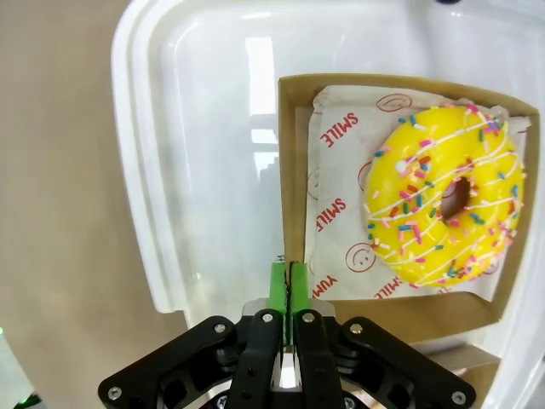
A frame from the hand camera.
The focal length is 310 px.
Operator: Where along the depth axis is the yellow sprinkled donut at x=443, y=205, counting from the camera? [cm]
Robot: 14.0 cm
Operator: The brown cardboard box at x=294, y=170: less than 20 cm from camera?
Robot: yes
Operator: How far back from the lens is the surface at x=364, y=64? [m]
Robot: 0.146 m
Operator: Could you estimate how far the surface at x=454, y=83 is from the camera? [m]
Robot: 0.126 m
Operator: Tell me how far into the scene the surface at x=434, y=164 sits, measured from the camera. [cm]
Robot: 12.8 cm
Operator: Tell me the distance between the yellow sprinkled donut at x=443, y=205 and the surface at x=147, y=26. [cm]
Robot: 17.4 cm
